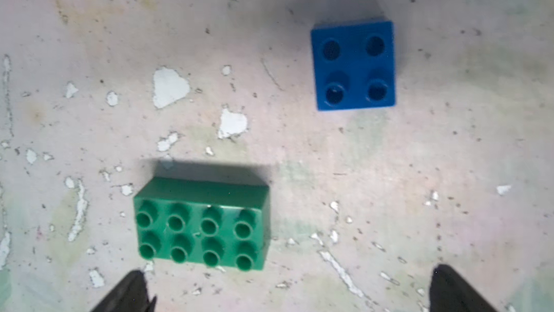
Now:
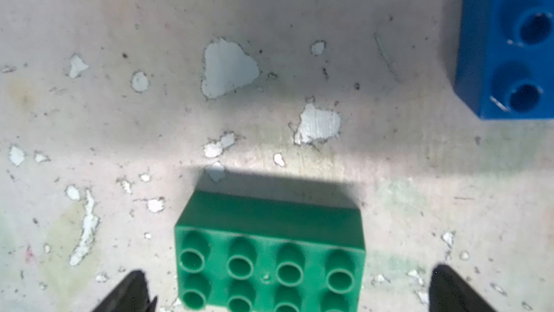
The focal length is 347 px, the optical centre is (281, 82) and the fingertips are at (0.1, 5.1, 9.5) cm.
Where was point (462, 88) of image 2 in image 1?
[317, 92]
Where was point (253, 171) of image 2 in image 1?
[192, 160]
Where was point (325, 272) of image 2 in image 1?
[234, 225]
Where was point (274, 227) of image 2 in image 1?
[202, 197]
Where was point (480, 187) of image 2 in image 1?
[350, 165]
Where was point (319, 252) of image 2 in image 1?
[232, 212]
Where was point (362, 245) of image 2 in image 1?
[265, 209]
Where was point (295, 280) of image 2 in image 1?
[212, 232]
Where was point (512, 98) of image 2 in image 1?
[326, 95]
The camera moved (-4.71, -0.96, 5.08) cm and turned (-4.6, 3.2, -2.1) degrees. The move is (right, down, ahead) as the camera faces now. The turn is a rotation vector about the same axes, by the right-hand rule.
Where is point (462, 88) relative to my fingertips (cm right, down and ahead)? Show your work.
Match in image 1: (317, 92)
Lens distortion: small
Corrected for the turn = (317, 92) rotated by (4.6, -3.2, 2.1) degrees = (298, 65)
Shift in x = 298 - 462 = -164 px
Pixels from centre = 298 - 281 = 17 px
Depth = (focal length × move right - pixels from centre × move ahead) / shift = (347 × (-4.71) - 17 × 5.08) / (-164) = (-1634.37 - 86.36) / (-164) = -1720.73 / (-164) = 10.5 cm
Right of the camera = (x - centre x) × depth / focal length = (462 - 281) × 10.5 / 347 = 5.5 cm
Down from the camera = (y - centre y) × depth / focal length = (88 - 82) × 10.5 / 347 = 0.2 cm
Offset = (right, down, depth) - fingertips = (5.5, 0.2, 10.5) - (0.1, 5.1, 9.5) = (5.4, -4.9, 1.0) cm
Between the fingers? no
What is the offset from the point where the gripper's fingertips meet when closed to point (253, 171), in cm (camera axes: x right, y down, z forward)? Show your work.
Match in image 1: (192, 160)
Lens distortion: small
Corrected for the turn = (192, 160) rotated by (4.6, -3.2, 2.1) degrees = (170, 129)
Shift in x = 170 - 253 = -83 px
Pixels from centre = 170 - 281 = -111 px
Depth = (focal length × move right - pixels from centre × move ahead) / shift = (347 × (-4.71) - (-111) × 5.08) / (-83) = (-1634.37 - (-563.88)) / (-83) = -1070.49 / (-83) = 12.9 cm
Right of the camera ≈ -1.0 cm
Down from the camera ≈ 3.1 cm
Offset = (right, down, depth) - fingertips = (-1.0, 3.1, 12.9) - (0.1, 5.1, 9.5) = (-1.1, -2.0, 3.4) cm
Between the fingers? no
